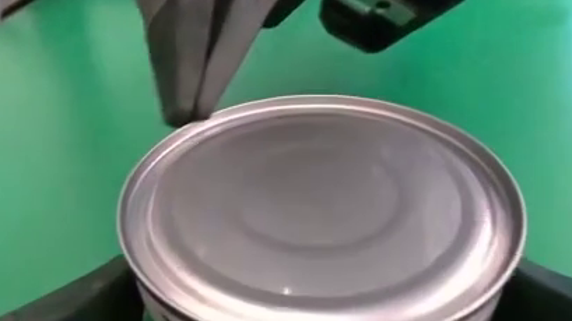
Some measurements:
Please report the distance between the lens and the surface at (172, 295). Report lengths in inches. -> Approximately 3.2 inches.
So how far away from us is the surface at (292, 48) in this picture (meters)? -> Approximately 0.278 meters.
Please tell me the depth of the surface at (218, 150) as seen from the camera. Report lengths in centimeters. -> Approximately 11.6 centimeters.
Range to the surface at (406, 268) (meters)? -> Approximately 0.088 meters.
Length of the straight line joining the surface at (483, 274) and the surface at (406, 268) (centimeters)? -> Approximately 1.4 centimeters.
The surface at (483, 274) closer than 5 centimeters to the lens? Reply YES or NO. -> NO.
